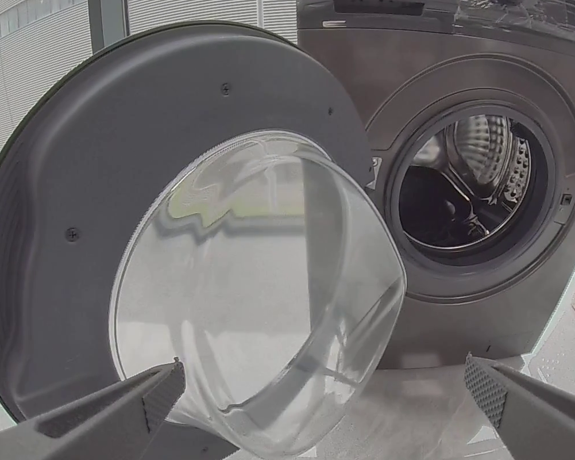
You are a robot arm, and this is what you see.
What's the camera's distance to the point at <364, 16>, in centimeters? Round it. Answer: 33
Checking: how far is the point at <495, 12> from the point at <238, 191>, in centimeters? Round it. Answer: 41
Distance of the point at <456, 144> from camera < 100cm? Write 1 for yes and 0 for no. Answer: 1
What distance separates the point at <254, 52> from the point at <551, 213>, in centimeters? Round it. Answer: 57
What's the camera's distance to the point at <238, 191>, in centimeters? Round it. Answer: 23
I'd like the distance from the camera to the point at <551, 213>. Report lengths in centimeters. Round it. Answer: 43
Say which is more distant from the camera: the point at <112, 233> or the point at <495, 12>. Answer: point at <495, 12>
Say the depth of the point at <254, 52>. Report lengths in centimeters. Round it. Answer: 19
